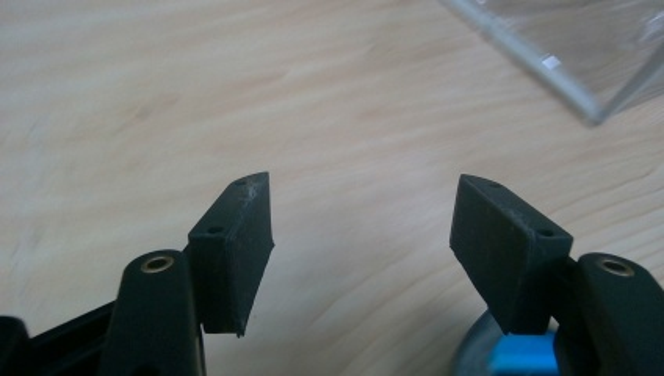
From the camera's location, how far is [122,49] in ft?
0.813

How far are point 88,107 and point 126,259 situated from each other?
0.379 feet

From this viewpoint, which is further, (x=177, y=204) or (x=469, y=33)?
(x=469, y=33)

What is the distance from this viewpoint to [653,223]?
180mm

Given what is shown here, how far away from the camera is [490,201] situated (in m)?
0.086

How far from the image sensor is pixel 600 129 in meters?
0.214

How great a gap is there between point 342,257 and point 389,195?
4.5 centimetres

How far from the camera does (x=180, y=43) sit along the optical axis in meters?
0.253

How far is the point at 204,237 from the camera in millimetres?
71

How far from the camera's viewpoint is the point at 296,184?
189mm

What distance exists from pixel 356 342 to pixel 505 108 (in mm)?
175

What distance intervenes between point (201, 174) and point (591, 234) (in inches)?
8.34

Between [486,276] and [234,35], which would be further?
[234,35]

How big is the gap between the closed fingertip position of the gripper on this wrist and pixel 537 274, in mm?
55

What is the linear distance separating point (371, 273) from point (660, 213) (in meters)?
0.162

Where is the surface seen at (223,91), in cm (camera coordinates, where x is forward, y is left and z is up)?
(22.7, 7.3, 6.5)

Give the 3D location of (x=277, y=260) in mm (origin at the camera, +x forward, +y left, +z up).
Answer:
(166, 26, -35)

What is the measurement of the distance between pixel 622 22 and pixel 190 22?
13.70 inches

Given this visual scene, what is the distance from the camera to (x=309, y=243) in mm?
171

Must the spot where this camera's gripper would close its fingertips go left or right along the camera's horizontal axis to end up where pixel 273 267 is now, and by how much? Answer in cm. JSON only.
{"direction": "left", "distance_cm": 3.8}

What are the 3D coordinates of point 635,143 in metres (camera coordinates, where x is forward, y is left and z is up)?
(0.209, -0.187, 0.028)

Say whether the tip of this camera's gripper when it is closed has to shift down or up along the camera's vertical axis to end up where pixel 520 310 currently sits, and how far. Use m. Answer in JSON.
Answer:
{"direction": "down", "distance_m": 0.020}

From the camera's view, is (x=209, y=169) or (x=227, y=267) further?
(x=209, y=169)

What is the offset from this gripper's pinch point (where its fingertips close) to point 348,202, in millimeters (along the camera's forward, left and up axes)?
(70, 1, 0)

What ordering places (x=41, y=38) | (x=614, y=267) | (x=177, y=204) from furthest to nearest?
(x=41, y=38), (x=177, y=204), (x=614, y=267)

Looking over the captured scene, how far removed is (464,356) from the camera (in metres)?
0.139

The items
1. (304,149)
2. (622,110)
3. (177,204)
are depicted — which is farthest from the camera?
(622,110)
